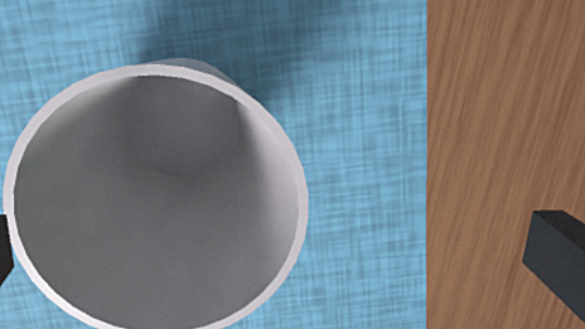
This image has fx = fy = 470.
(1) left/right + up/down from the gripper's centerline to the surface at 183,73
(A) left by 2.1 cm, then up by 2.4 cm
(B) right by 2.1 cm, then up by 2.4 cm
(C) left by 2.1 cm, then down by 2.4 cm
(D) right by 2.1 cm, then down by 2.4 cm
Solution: A
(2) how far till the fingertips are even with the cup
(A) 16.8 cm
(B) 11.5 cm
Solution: B
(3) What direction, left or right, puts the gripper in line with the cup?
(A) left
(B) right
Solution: A
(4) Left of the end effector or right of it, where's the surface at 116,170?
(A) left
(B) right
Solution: A
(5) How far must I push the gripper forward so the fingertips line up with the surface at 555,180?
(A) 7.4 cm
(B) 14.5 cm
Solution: B
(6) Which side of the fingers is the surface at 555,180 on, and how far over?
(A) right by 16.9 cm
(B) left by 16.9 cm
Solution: A
